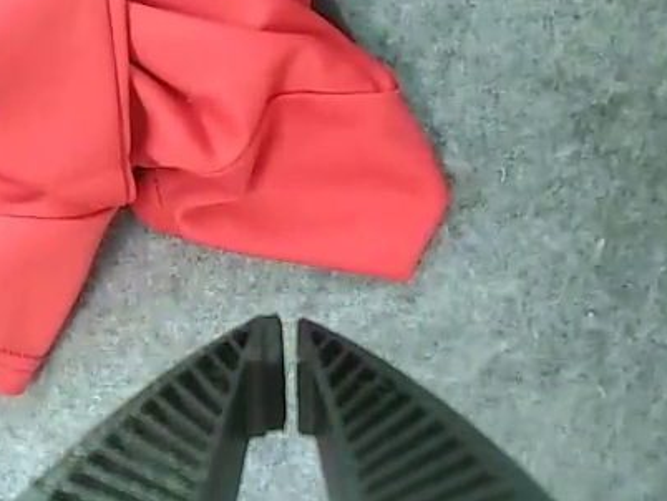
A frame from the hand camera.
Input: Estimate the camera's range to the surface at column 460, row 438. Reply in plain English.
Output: Looks like 4.0 inches.
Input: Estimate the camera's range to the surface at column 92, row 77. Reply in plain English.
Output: Looks like 8.2 inches.
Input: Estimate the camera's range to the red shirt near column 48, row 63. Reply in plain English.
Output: Looks like 8.0 inches.
